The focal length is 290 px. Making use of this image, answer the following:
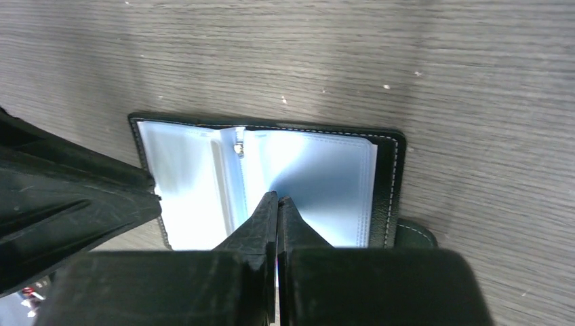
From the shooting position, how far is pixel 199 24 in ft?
0.448

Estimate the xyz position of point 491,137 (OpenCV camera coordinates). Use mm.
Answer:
(75, -11, 105)

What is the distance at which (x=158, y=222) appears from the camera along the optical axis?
21.4 cm

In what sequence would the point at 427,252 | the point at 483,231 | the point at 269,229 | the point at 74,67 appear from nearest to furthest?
the point at 427,252
the point at 269,229
the point at 483,231
the point at 74,67

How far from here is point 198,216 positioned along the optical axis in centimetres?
18.4

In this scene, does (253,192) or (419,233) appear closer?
(419,233)

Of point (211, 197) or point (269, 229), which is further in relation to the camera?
point (211, 197)

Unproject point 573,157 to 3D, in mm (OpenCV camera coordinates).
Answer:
(97, -3, 97)

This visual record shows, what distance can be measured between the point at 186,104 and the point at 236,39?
48 mm

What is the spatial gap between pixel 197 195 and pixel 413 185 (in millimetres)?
119

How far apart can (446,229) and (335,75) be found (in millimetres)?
81

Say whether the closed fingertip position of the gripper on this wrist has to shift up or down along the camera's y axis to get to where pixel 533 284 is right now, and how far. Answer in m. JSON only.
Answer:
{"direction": "down", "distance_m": 0.031}

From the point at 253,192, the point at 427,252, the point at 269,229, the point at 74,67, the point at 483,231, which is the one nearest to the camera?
the point at 427,252

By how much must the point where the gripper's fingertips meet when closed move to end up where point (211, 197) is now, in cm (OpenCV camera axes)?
(-3.9, 0.0, 2.2)

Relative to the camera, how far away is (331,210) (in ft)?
0.455

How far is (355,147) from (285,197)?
41 millimetres

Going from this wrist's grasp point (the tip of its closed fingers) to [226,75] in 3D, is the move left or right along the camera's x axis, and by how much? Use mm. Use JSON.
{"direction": "left", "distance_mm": 25}

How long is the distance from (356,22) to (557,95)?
7.0 cm

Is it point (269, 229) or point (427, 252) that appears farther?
point (269, 229)

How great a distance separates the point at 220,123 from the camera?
153 mm

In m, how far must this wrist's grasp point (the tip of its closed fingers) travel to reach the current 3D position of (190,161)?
0.058

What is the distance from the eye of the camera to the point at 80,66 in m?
0.184

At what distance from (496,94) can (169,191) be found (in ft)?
0.576

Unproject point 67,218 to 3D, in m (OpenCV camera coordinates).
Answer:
(-0.103, 0.025, 0.139)

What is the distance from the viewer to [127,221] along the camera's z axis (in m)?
0.155

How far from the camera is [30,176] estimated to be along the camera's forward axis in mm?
124

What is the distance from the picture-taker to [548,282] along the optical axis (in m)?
0.116
